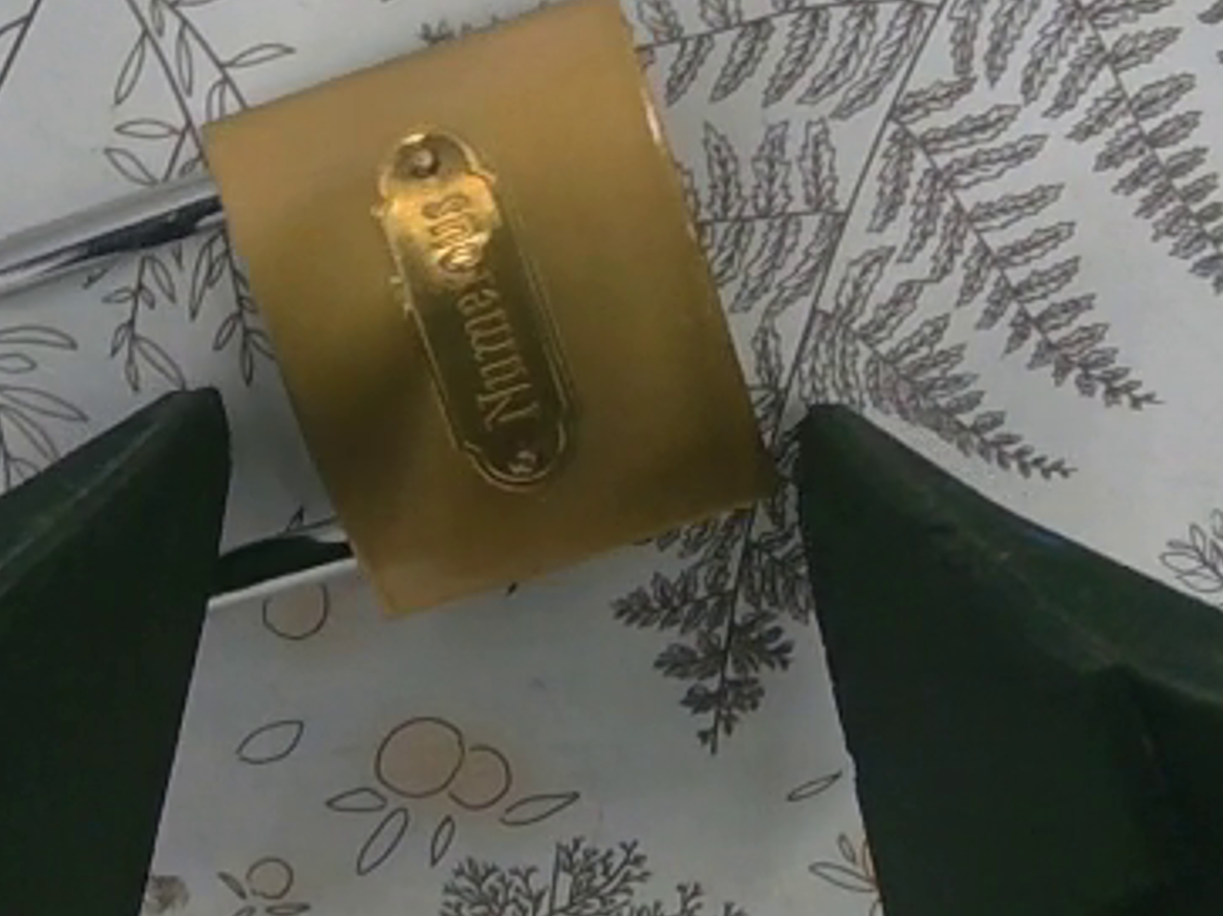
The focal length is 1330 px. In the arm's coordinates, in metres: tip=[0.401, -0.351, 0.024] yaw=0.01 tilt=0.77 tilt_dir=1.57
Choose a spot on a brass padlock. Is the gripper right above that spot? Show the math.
Brass padlock: at (459, 220)
Going straight down, the gripper lands at: (507, 427)
Error right in the picture ≈ -0.005 m
Error up in the picture ≈ 0.024 m
Picture right, in the arm's axes = (cos(yaw), sin(yaw)) = (cos(0.01), sin(0.01)) = (1.000, 0.010)
Picture up, in the arm's axes = (-sin(yaw), cos(yaw)) = (-0.010, 1.000)
Move = error right × picture right + error up × picture up = -0.005 × (1.000, 0.010) + 0.024 × (-0.010, 1.000) = (-0.005, 0.024) m
Goal = tip + move = (0.401, -0.351) + (-0.005, 0.024) = (0.396, -0.327) m
Length of the move = √((-0.005)² + 0.024²) = 0.025 m
Lined up (within 0.02 m)? 0.025 ≥ 0.02, so no
